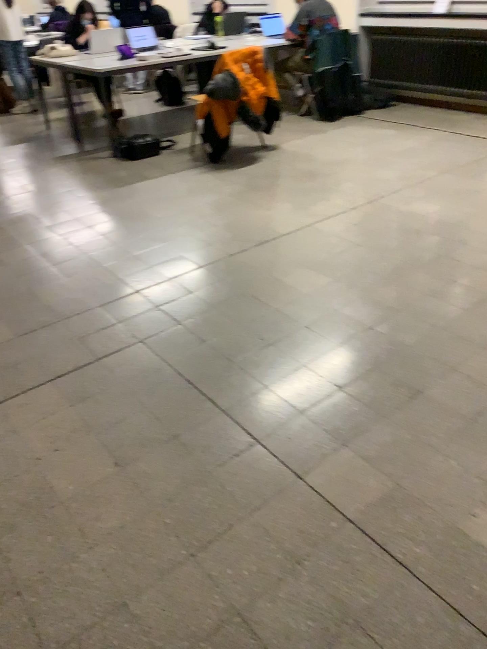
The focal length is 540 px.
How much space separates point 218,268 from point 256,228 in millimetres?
573

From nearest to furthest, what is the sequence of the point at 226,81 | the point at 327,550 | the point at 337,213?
the point at 327,550, the point at 337,213, the point at 226,81

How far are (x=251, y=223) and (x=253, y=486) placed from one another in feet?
6.80

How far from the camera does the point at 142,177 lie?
4.30m

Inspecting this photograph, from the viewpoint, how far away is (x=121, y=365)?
85.8 inches

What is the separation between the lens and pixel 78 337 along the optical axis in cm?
237

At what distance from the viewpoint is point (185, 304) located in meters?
2.57

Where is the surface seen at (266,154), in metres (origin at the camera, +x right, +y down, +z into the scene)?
(0.21, -1.42, 4.69)

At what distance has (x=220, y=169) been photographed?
437cm

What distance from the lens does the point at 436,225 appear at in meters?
3.22

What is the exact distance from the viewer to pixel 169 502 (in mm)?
1594

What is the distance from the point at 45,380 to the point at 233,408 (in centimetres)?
77

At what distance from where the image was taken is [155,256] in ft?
9.96

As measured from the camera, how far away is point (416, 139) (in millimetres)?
4883

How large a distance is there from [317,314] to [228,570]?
1290 mm

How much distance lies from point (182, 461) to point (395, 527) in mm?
670

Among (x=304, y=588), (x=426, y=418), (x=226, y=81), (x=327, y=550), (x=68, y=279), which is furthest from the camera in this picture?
(x=226, y=81)

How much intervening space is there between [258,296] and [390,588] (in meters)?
1.51

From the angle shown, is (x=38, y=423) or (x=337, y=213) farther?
(x=337, y=213)

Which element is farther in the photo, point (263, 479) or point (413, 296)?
point (413, 296)

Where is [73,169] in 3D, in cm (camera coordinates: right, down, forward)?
(-143, -125, 459)

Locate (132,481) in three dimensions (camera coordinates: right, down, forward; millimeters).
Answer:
(-341, 507, 1667)

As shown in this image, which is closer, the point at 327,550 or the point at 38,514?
the point at 327,550
